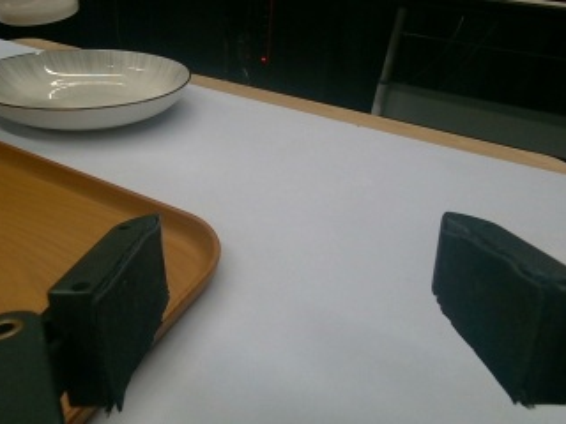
> Tell me which of the surface at 324,260 and the surface at 533,46 sits nearer to the lens. Use a full sentence.
For the surface at 324,260 versus the surface at 533,46, closer to the camera is the surface at 324,260.
> Estimate the distance between the camera and the white table located at 315,219. (Unit: mm) Use a full sentence.
The scene depth at the white table located at 315,219 is 237mm.
> Is the surface at 520,37 or the surface at 69,260 the nearer one? Use a full sentence.
The nearer to the camera, of the surface at 520,37 and the surface at 69,260, is the surface at 69,260.
> Looking at this photo, what's the depth of the surface at 418,166 (mm)? Use a full sentence.
The distance from the camera to the surface at 418,166 comes out to 315mm.
> Distance of the surface at 114,391 from camera < 50mm? True or false?
false
